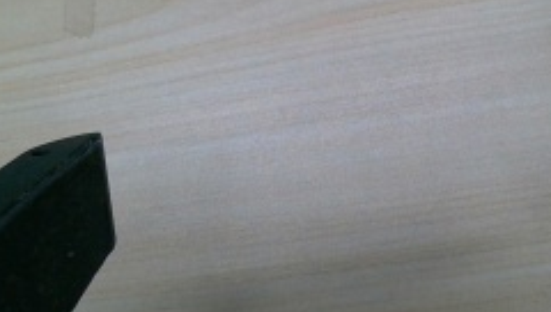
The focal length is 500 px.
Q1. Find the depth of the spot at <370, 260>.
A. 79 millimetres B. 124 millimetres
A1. B

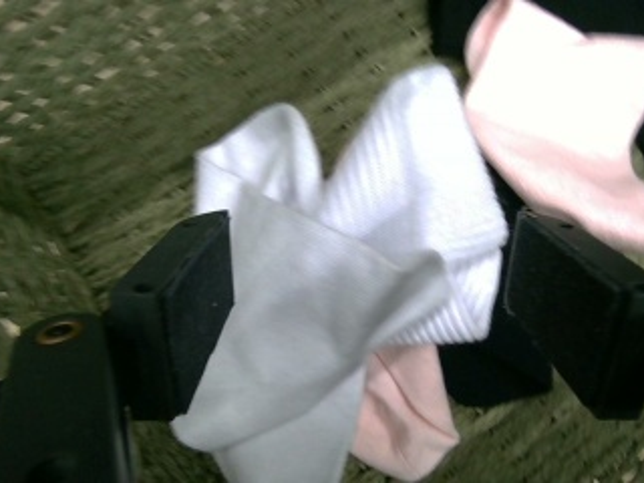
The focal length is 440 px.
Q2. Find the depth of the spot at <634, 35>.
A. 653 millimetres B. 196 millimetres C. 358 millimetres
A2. B

